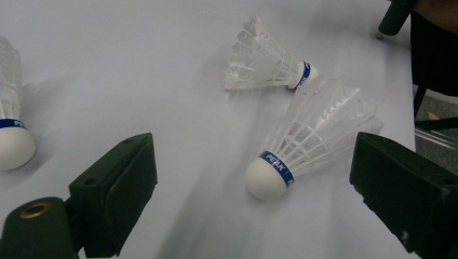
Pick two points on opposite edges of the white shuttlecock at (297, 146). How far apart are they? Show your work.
True size ≈ 8.6 cm
Edge pixels: (249, 189), (360, 91)
Size in the image = √((360 - 249)² + (189 - 91)²) = 148 px
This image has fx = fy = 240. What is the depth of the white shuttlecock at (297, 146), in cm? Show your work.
Distance from the camera = focal length · true size / size in the image = 240 · 8.6 / 148 = 13.9 cm
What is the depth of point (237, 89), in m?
0.205
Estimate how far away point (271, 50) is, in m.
0.180
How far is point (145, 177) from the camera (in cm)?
8.4
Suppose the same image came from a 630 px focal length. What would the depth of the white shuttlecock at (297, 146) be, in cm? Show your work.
Distance from the camera = focal length · true size / size in the image = 630 · 8.6 / 148 = 36.6 cm
